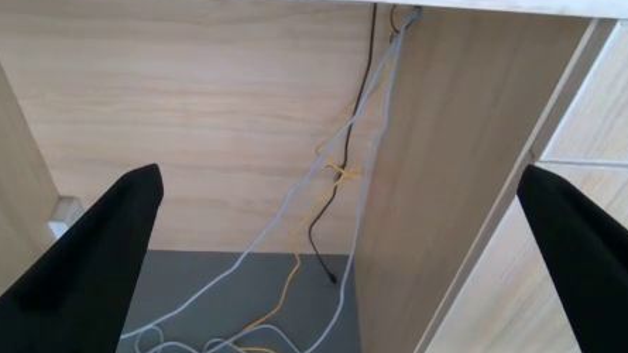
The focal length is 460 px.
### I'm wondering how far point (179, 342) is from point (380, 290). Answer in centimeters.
Around 49.2 centimeters.

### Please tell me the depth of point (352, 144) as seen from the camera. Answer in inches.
39.1 inches.

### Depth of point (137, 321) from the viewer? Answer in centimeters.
Approximately 110.4 centimeters.

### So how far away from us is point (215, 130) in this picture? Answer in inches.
It's roughly 38.3 inches from the lens.

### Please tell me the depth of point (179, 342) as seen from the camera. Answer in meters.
That's 1.071 meters.

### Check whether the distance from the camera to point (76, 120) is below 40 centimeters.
no

